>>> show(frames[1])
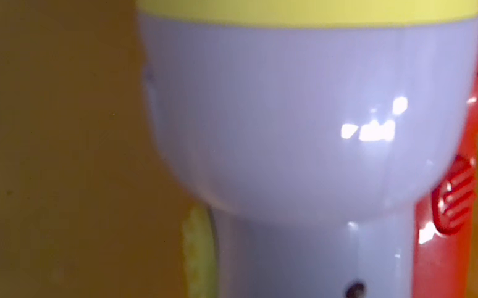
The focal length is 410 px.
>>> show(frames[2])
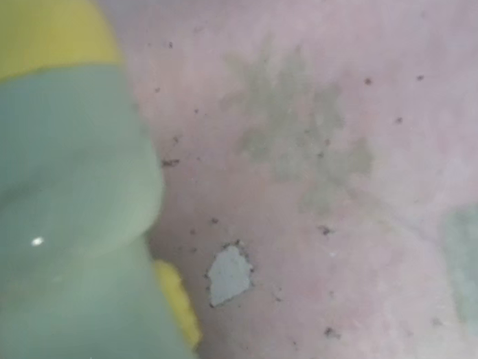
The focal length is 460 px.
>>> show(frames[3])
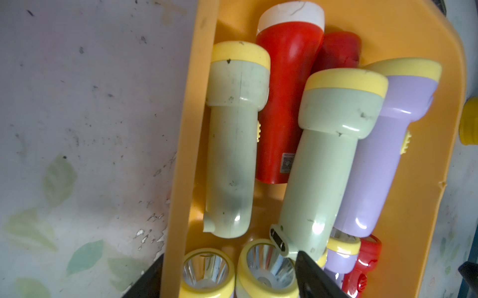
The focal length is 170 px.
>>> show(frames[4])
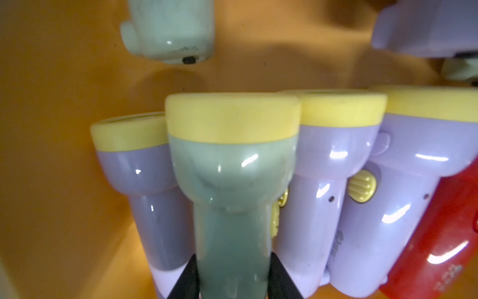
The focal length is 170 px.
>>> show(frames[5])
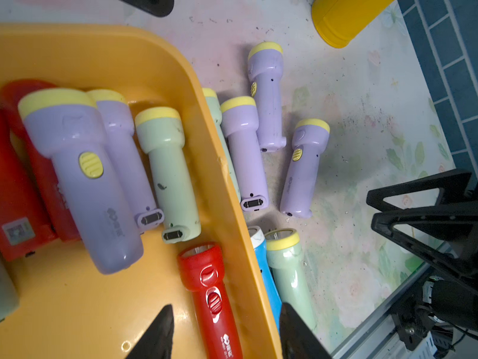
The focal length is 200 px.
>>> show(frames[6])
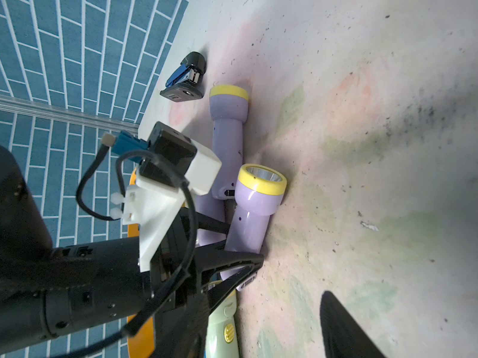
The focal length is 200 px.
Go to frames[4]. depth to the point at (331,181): 7.4 centimetres.
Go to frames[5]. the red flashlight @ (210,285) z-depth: 17.9 centimetres.
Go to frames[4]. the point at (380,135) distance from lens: 7.4 centimetres.
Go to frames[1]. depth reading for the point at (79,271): 10.8 centimetres.
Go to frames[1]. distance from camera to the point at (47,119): 9.6 centimetres.
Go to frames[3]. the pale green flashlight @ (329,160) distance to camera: 10.0 centimetres.
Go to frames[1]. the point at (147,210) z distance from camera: 11.0 centimetres.
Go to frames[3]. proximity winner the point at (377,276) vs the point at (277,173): The point at (277,173).
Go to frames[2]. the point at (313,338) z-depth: 9.8 centimetres.
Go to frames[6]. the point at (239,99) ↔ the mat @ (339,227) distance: 16.5 centimetres.
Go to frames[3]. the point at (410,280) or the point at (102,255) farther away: The point at (410,280).
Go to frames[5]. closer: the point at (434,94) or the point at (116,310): The point at (116,310).
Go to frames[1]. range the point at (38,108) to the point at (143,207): 3.2 centimetres.
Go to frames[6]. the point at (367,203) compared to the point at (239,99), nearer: The point at (367,203).
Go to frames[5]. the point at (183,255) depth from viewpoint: 19.1 centimetres.
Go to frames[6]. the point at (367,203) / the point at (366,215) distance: 0.7 centimetres.
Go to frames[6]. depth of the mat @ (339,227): 14.9 centimetres.
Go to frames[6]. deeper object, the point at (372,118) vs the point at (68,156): The point at (68,156).
